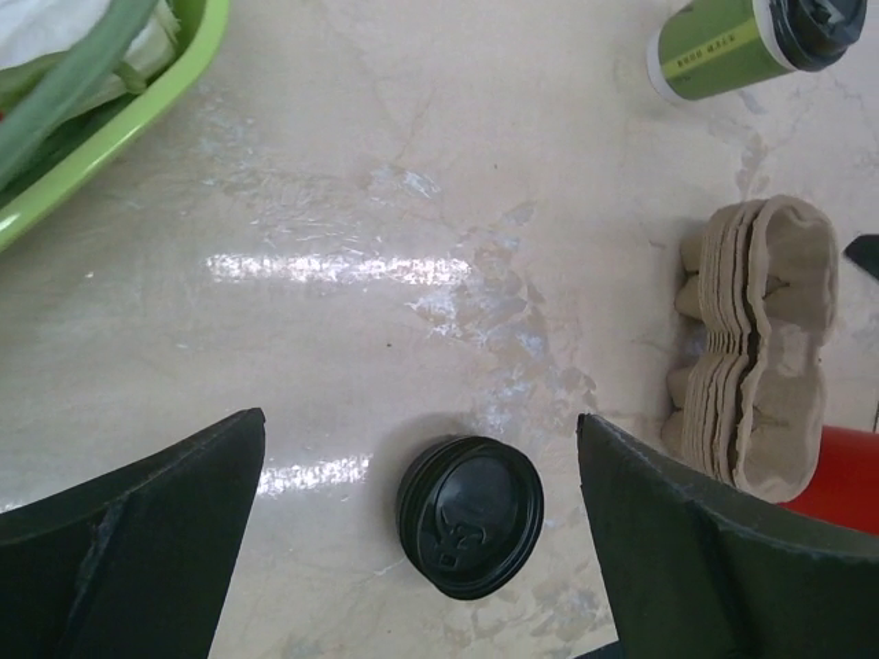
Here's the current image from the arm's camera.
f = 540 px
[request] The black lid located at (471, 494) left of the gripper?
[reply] no
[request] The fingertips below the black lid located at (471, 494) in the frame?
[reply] no
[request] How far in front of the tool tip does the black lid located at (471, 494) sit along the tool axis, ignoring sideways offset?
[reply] 6.2 centimeters
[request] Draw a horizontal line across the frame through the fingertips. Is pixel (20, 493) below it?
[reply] yes
